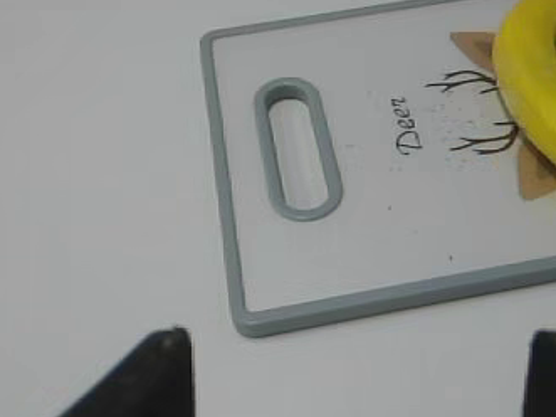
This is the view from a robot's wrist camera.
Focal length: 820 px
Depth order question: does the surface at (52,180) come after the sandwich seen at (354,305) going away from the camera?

I can't see the sandwich here.

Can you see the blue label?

no

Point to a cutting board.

(304,283)

